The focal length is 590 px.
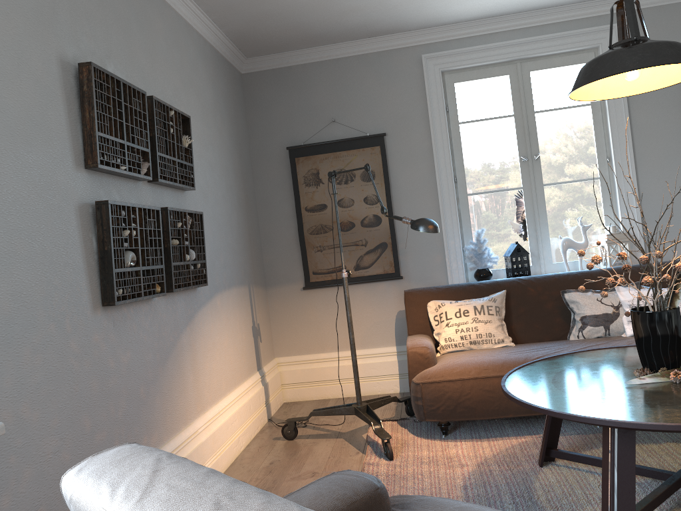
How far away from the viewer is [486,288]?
392 centimetres

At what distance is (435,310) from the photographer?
3.85 m

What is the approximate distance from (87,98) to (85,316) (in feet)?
2.77

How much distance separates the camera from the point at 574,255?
14.6 ft

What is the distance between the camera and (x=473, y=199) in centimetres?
456

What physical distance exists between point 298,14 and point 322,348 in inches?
97.0

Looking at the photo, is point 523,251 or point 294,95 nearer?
point 523,251

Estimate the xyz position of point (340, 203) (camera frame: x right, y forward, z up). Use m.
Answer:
(0.00, 4.61, 0.38)

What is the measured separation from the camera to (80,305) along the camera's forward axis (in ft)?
7.12

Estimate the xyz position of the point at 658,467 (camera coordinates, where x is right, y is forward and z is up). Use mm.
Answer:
(1419, 2636, -964)

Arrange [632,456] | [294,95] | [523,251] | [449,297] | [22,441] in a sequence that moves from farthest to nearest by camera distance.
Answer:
[294,95]
[523,251]
[449,297]
[632,456]
[22,441]

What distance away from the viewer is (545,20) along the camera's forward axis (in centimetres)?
440

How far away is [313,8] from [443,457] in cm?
287

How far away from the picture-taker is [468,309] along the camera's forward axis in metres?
3.74

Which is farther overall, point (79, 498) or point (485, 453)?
point (485, 453)

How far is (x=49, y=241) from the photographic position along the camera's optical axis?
6.67ft

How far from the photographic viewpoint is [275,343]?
4735mm

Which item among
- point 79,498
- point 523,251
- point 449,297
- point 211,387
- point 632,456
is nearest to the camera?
point 79,498

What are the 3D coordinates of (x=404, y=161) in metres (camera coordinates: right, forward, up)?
(0.49, 4.58, 0.70)

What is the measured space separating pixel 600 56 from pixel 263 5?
7.30 feet

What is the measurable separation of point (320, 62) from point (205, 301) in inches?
89.0

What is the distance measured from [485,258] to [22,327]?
10.7 ft

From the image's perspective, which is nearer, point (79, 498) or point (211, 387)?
point (79, 498)
